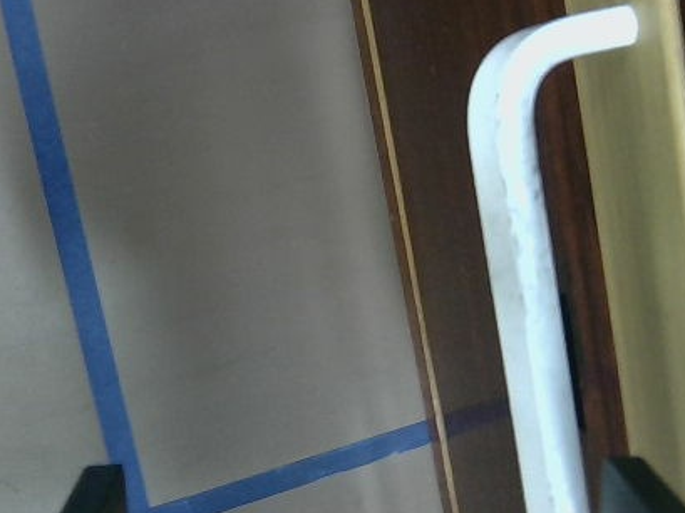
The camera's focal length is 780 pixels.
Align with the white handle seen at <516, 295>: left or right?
right
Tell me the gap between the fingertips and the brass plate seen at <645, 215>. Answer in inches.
3.1
